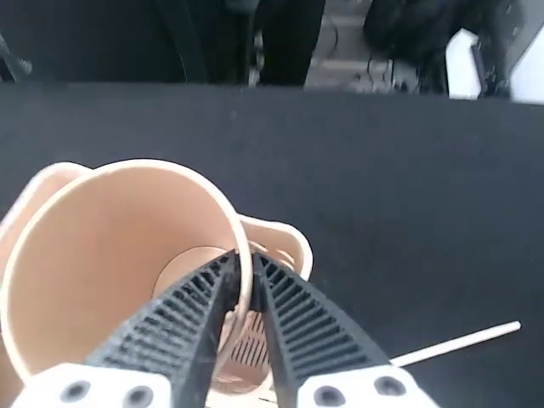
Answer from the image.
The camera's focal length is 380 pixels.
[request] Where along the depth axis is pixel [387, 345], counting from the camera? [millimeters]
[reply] Estimated at 289 millimeters.
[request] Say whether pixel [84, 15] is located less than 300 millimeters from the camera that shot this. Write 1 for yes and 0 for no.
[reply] 0
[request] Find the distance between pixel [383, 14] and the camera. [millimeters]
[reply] Close to 981 millimeters.
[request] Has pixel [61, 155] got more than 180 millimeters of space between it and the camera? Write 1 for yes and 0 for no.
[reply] 1
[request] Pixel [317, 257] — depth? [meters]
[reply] About 0.32 meters.
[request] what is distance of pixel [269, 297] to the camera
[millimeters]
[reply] 107 millimeters, roughly.
